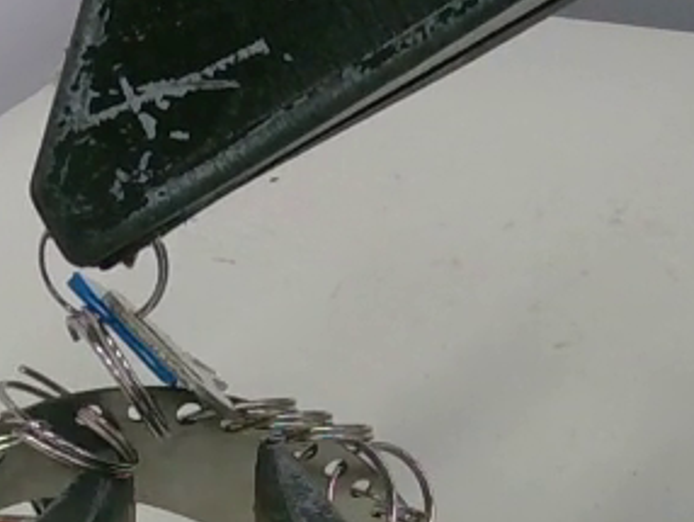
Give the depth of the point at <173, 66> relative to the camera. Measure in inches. It's about 4.6 in away.
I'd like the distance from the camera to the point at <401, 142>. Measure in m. Looks like 0.557 m.
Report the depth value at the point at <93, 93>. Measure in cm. Roughly 11.7 cm.
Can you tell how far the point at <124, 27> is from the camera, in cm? About 11.7 cm.
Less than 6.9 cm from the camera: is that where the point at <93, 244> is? No
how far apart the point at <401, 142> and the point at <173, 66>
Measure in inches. approx 17.5 in
